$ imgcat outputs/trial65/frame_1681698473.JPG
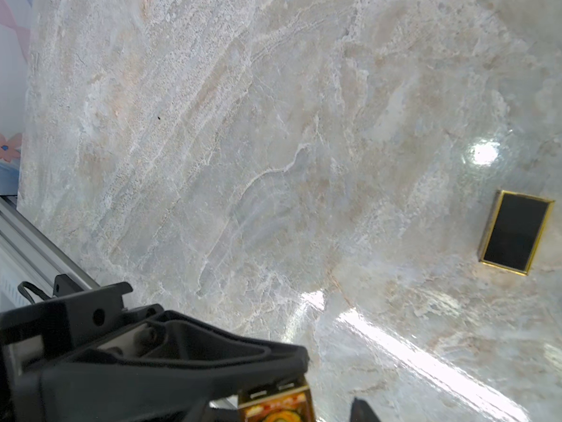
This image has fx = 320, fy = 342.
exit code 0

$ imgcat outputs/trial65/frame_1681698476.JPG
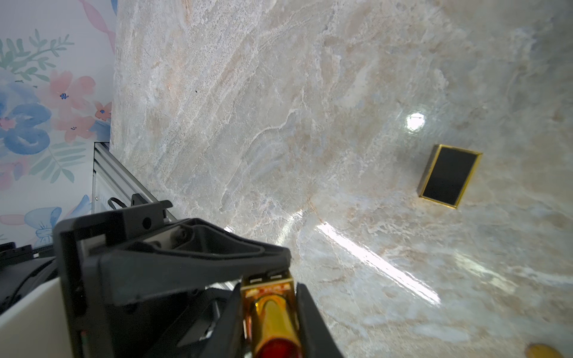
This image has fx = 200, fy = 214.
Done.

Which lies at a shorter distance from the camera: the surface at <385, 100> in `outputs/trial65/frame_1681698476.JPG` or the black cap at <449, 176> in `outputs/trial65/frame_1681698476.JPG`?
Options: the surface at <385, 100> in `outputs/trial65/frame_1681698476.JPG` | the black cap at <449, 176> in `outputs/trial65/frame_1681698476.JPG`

the black cap at <449, 176> in `outputs/trial65/frame_1681698476.JPG`

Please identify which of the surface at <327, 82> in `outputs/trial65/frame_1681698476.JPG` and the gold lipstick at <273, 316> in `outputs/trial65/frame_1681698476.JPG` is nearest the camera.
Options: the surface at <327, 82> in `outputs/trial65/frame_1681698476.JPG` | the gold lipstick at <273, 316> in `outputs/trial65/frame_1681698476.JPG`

the gold lipstick at <273, 316> in `outputs/trial65/frame_1681698476.JPG`

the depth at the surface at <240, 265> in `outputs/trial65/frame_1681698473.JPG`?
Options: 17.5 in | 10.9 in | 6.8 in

10.9 in

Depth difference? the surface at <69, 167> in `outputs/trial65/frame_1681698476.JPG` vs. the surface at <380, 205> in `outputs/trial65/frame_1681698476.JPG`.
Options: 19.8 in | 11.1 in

11.1 in

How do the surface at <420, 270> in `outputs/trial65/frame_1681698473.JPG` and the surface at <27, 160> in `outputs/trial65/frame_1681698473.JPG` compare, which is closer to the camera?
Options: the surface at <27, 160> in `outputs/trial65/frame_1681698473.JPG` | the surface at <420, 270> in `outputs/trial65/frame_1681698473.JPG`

the surface at <420, 270> in `outputs/trial65/frame_1681698473.JPG`

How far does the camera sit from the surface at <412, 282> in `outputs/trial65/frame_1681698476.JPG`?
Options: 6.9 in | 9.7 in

6.9 in

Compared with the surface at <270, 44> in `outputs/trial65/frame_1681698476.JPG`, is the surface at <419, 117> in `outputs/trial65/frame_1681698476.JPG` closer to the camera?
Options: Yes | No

Yes

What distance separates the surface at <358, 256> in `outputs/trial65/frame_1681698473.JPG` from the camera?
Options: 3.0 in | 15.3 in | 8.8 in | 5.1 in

8.8 in

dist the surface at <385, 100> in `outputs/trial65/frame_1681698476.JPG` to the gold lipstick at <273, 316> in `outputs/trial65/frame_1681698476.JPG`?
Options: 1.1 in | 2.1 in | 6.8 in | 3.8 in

6.8 in

